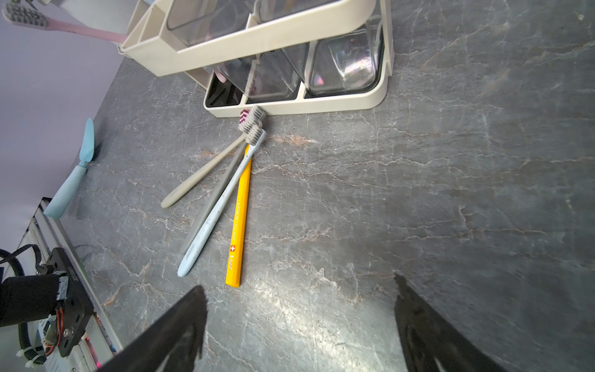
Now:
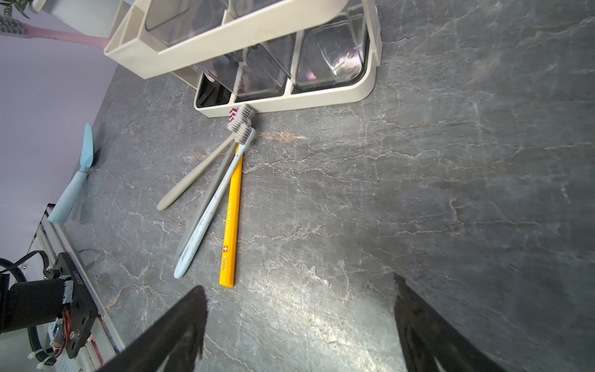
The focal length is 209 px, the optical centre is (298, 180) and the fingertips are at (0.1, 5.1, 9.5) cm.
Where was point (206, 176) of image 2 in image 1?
[213, 176]
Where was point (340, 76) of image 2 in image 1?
[352, 84]
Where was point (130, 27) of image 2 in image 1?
[150, 25]
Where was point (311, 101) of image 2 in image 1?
[323, 106]
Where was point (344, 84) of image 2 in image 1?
[357, 92]
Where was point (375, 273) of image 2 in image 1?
[385, 276]
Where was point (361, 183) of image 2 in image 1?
[371, 188]
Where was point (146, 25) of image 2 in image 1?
[167, 24]
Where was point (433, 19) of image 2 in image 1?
[444, 34]
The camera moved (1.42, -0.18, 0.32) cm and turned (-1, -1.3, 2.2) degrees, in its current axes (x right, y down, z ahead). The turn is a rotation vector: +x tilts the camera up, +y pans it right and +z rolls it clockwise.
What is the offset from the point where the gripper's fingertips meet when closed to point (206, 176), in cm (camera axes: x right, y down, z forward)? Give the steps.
Same point in image 1: (213, 176)
Lens distortion: small
With the camera's turn undone = (213, 176) rotated by (1, 1.3, -2.2) degrees = (218, 176)
Parallax in x = 218 - 206 = 12 px
Pixels from centre = 218 - 298 = -80 px
Depth = (focal length · move right - pixels from centre · move ahead) / parallax = (209 · 1.42 - (-80) · 0.32) / 12 = (296.78 - (-25.6)) / 12 = 322.38 / 12 = 26.9 cm
Right of the camera = (x - centre x) · depth / focal length = (206 - 298) · 26.9 / 209 = -11.8 cm
Down from the camera = (y - centre y) · depth / focal length = (176 - 180) · 26.9 / 209 = -0.5 cm
From the fingertips = (right, down, depth) - fingertips = (-11.8, -0.5, 26.9) - (0.1, 5.1, 9.5) = (-11.9, -5.6, 17.4) cm
If I closed now, would that point be between the fingertips? no
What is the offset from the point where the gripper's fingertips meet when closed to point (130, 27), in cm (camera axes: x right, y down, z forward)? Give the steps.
Same point in image 1: (150, 25)
Lens distortion: small
With the camera's turn undone = (150, 25) rotated by (1, 1.3, -2.2) degrees = (149, 28)
Parallax in x = 149 - 130 = 19 px
Pixels from centre = 149 - 298 = -149 px
Depth = (focal length · move right - pixels from centre · move ahead) / parallax = (209 · 1.42 - (-149) · 0.32) / 19 = (296.78 - (-47.68)) / 19 = 344.46 / 19 = 18.1 cm
Right of the camera ≈ -14.7 cm
Down from the camera ≈ -12.4 cm
From the fingertips = (right, down, depth) - fingertips = (-14.7, -12.4, 18.1) - (0.1, 5.1, 9.5) = (-14.8, -17.5, 8.6) cm
If I closed now, would that point be between the fingertips? no
